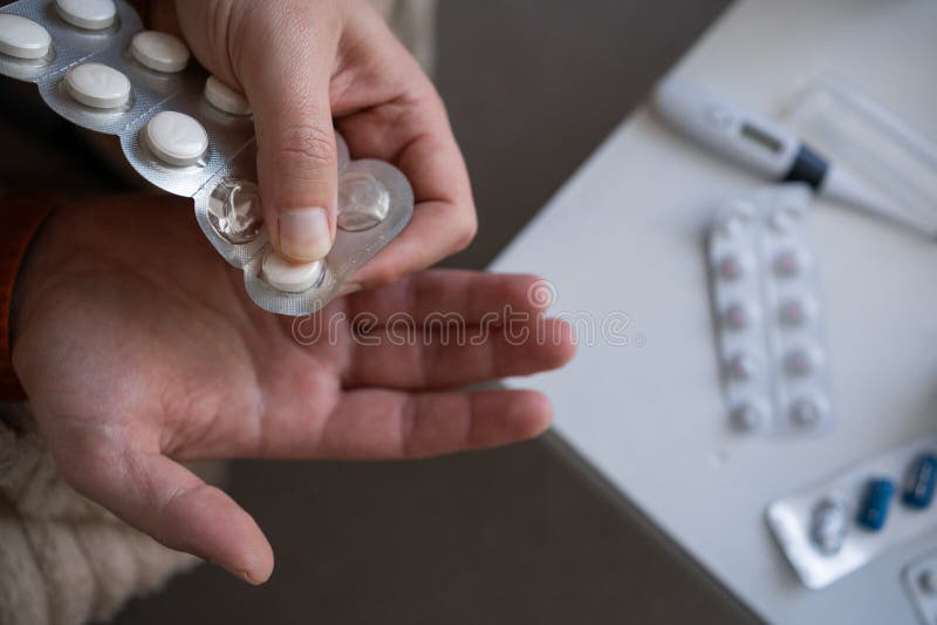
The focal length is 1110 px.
[INFO] range to the blister pack on table at (768, 313): 0.37 m.
[INFO] camera range to the round white tablet at (97, 86): 0.30 m.
[INFO] the point at (57, 357)/the point at (408, 77) farther from lens: The point at (408, 77).
